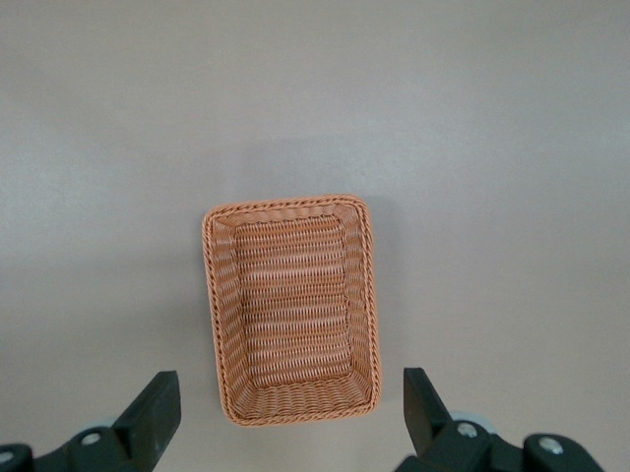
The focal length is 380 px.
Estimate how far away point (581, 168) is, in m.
0.613
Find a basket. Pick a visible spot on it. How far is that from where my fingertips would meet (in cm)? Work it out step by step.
Where the fingertips would meet: at (292, 376), depth ≈ 16.4 cm
Basket: at (289, 265), depth ≈ 61.4 cm
Ahead = object depth - fingertip depth = 61.4 - 16.4 = 45.0 cm
Right of the fingertips ≈ -3.3 cm
Down from the fingertips ≈ -1.4 cm
Total distance = √(ahead² + right² + down²) = √(45.0² + (-3.3)² + (-1.4)²) = 45.1 cm
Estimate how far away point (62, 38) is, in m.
0.575
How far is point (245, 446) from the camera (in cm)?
64.6
